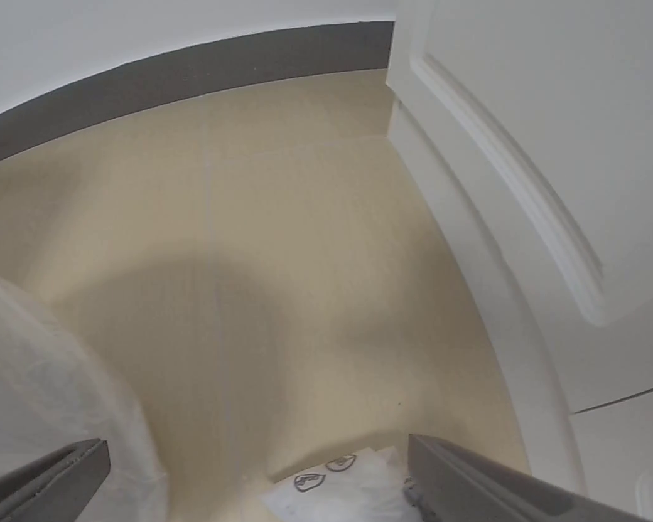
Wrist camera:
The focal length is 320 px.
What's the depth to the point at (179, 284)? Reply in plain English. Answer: 32.7 centimetres or so.
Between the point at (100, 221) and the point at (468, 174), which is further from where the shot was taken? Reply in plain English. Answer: the point at (100, 221)
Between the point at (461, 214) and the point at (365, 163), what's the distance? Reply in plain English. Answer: Best guess: 15.8 centimetres.
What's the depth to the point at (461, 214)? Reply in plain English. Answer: Estimated at 33.5 centimetres.
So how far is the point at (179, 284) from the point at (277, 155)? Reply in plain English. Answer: Roughly 22.5 centimetres.
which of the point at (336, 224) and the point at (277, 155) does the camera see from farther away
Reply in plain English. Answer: Farther: the point at (277, 155)
